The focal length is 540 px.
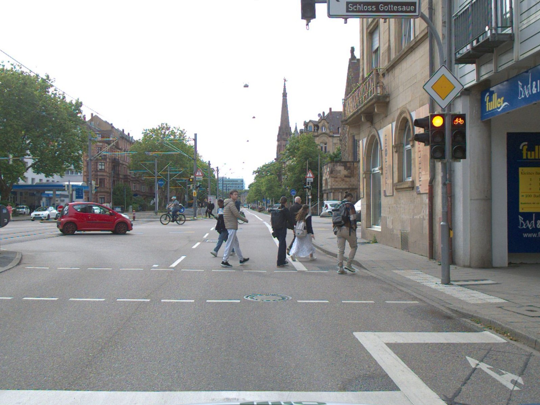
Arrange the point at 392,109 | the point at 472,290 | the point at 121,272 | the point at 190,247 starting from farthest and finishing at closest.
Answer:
the point at 190,247, the point at 392,109, the point at 121,272, the point at 472,290

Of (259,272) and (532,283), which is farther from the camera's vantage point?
(259,272)

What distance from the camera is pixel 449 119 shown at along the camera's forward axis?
13.1 m

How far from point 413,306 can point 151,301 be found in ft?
12.8

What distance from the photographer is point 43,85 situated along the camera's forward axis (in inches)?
2836

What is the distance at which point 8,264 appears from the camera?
40.1 ft

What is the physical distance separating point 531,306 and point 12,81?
221 ft

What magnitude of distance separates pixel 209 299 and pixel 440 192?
7.49 metres

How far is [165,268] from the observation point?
1243 centimetres

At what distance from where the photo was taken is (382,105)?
1823 cm

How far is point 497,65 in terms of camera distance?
36.3ft

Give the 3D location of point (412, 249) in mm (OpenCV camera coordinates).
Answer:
(4096, 1302, 15839)

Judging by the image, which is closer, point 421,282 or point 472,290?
point 472,290

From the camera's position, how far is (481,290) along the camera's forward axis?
9470mm

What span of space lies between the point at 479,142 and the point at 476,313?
613 centimetres

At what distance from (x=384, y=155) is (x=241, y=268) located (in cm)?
793

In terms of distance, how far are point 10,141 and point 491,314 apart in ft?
227

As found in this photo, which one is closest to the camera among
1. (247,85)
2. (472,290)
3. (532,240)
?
(472,290)

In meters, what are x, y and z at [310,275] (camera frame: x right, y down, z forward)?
(0.86, 1.48, 11.64)

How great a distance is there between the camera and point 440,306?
8208 mm

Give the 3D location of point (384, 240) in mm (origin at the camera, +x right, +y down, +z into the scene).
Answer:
(3940, 1231, 18811)

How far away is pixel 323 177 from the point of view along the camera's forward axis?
78630 millimetres

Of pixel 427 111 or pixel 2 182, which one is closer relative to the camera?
pixel 427 111
